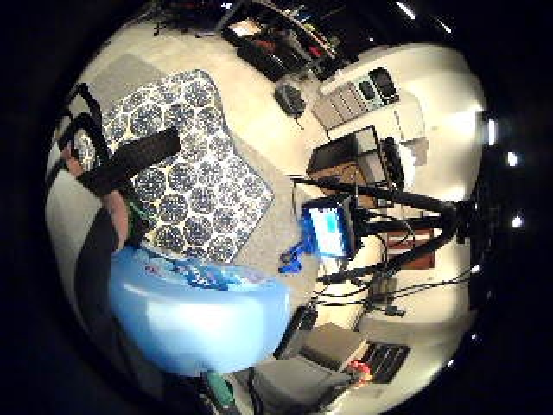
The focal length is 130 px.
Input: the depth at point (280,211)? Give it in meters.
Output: roughly 0.261 m
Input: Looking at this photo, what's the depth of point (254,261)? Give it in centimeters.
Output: roughly 20.8 cm
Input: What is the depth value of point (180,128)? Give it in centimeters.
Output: roughly 11.6 cm
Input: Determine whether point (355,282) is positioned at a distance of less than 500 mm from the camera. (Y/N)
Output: Y
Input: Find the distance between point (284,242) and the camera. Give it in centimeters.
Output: roughly 25.5 cm
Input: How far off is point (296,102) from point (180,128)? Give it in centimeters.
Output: roughly 145.2 cm
